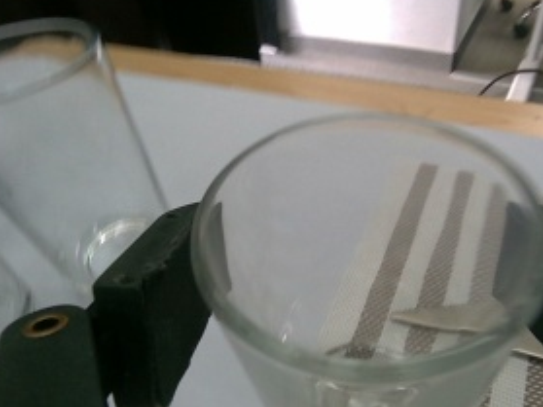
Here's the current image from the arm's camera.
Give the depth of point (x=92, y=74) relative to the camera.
15.1 cm
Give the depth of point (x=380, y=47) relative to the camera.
166.9 cm
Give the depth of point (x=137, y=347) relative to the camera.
7.0 cm
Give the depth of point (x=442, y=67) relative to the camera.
158.7 cm
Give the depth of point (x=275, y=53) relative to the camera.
188.6 cm
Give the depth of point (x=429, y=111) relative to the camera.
31.4 cm
